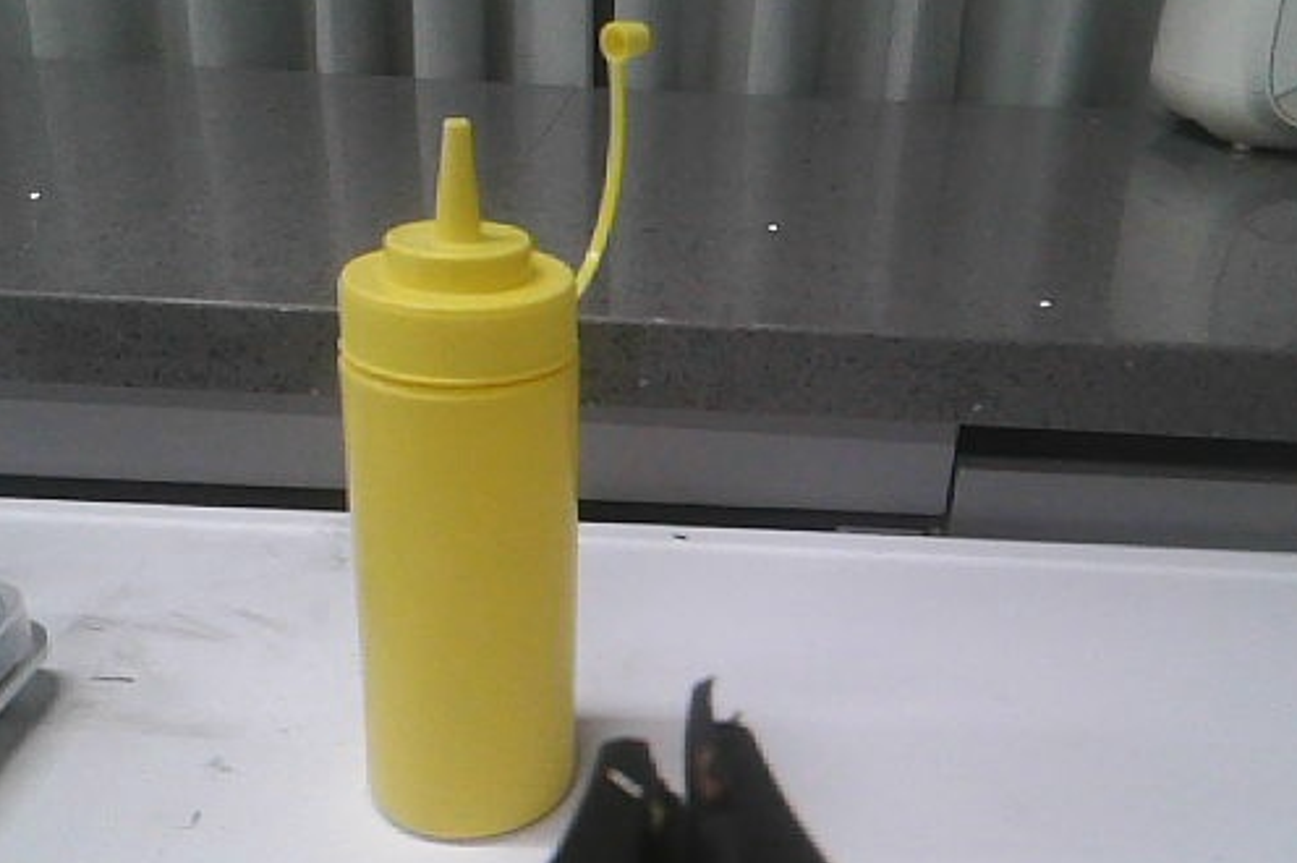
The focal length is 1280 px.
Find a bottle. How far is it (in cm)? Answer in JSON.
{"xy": [458, 315], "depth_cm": 30.4}
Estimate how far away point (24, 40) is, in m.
1.117
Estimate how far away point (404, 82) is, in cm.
108.1
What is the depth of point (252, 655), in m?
0.461
